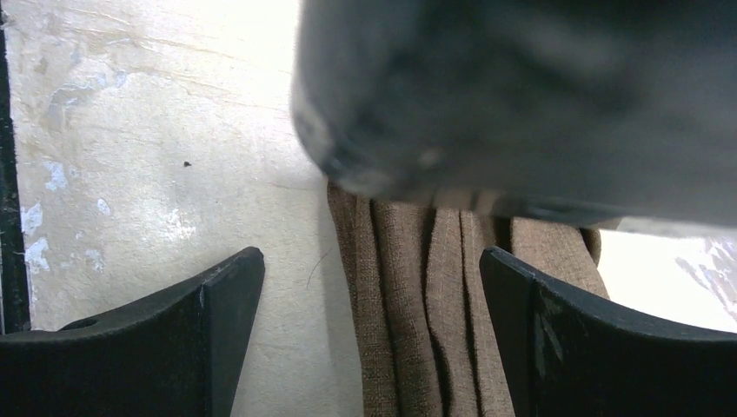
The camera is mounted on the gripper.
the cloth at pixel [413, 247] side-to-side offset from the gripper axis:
1.9 cm to the right
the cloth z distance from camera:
17.8 cm
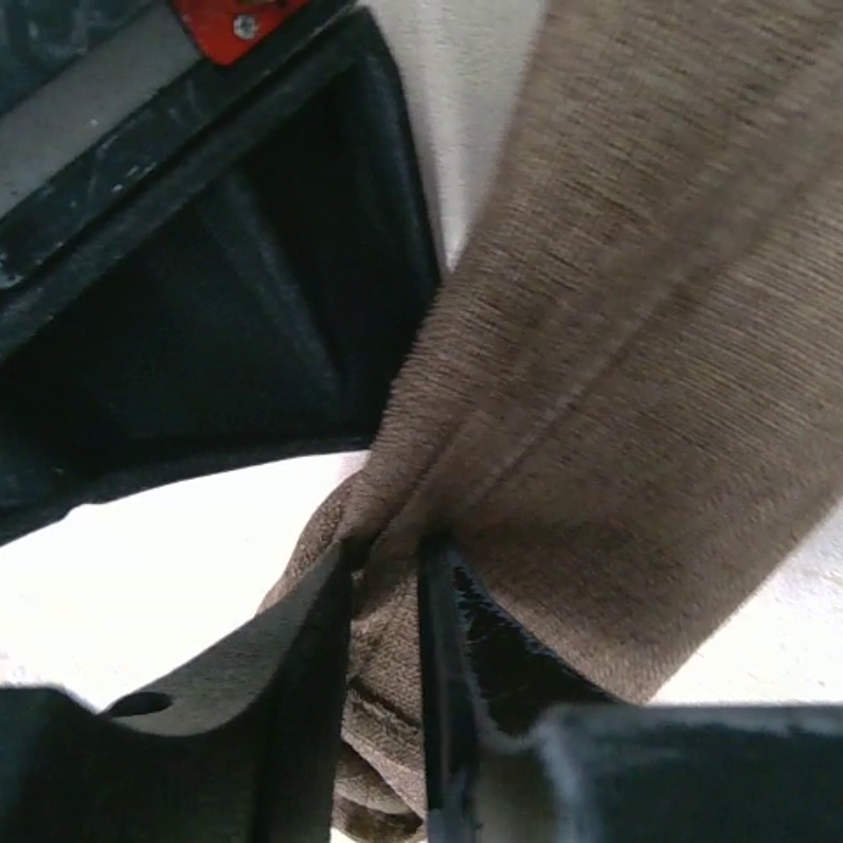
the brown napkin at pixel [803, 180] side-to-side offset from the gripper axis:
6.4 cm to the right
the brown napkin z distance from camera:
11.4 cm
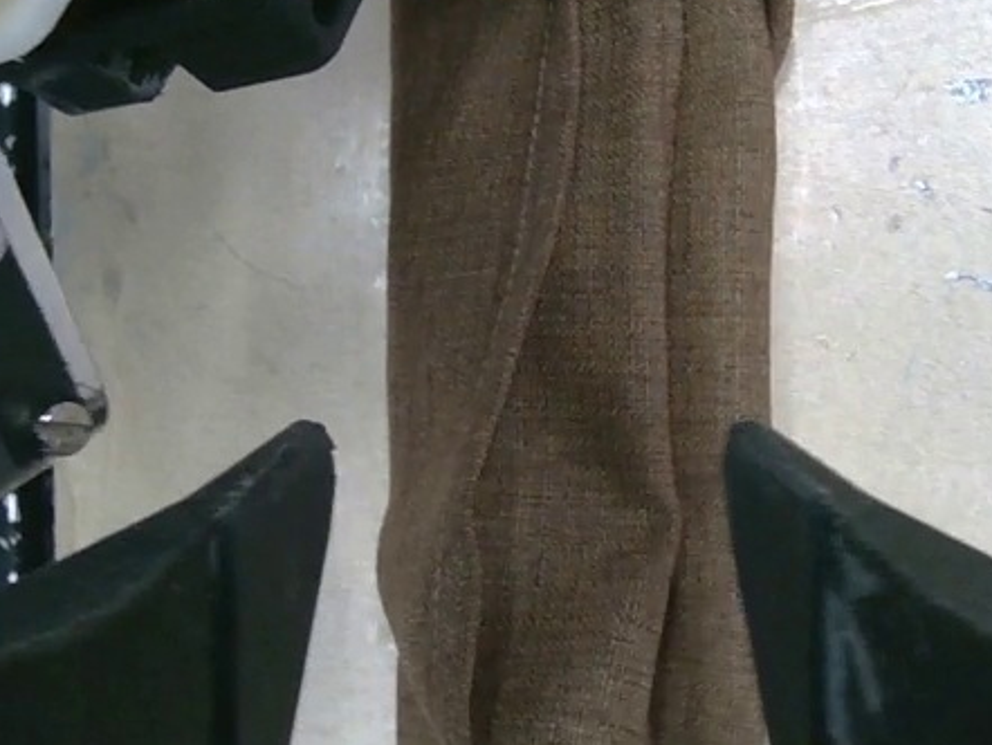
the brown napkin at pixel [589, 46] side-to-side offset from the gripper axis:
1.2 cm to the right
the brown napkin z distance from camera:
20.0 cm
